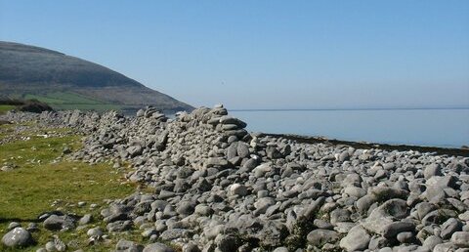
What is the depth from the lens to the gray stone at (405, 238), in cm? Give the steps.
Opposite edges: (396, 238), (414, 237)
Physical size across the line of sight ≈ 33.7 cm
Size in the image = √((414 − 396)² + (238 − 237)²) = 18 px
Focal length ≈ 490 px
Distance from the camera = focal length × physical size / size in the image = 490 × 33.7 / 18 = 917.4 cm
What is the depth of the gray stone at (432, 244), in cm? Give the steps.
Opposite edges: (424, 247), (438, 236)
Physical size across the line of sight ≈ 30.6 cm
Size in the image = √((438 − 424)² + (247 − 236)²) = 18 px
Distance from the camera = focal length × physical size / size in the image = 490 × 30.6 / 18 = 833.0 cm
